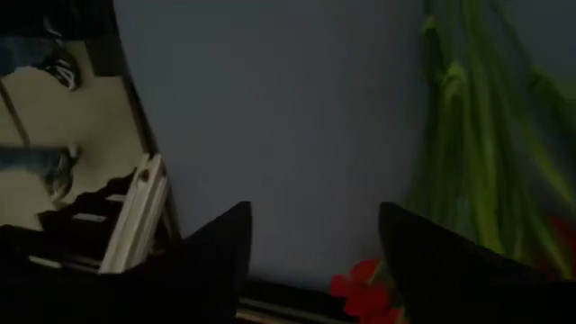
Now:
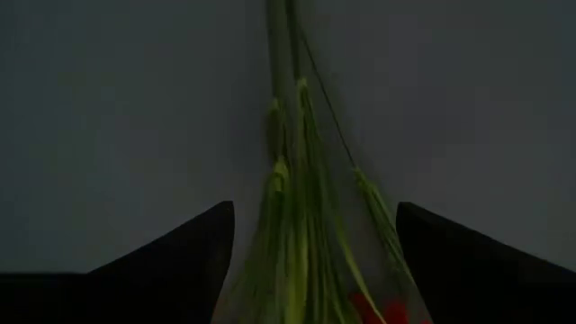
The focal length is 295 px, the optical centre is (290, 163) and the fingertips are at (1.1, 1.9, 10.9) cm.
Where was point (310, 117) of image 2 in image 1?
[477, 22]
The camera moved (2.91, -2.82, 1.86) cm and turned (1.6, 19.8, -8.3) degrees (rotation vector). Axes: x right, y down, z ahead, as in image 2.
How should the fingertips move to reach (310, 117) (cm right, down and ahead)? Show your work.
Same point in image 1: (477, 22)
Lens distortion: small
Corrected for the turn = (477, 22) rotated by (-1.6, -19.8, 8.3) degrees = (369, 68)
Parallax in x = 369 - 310 = 59 px
Pixels from centre = 369 - 290 = 79 px
Depth = (focal length · move right - pixels from centre · move ahead) / parallax = (295 · 2.91 - 79 · 1.86) / 59 = (858.45 - 146.94) / 59 = 711.51 / 59 = 12.1 cm
Right of the camera = (x - centre x) · depth / focal length = (310 - 290) · 12.1 / 295 = 0.8 cm
Down from the camera = (y - centre y) · depth / focal length = (117 - 163) · 12.1 / 295 = -1.9 cm
Offset = (right, down, depth) - fingertips = (0.8, -1.9, 12.1) - (1.1, 1.9, 10.9) = (-0.3, -3.8, 1.2) cm
Between the fingers? no
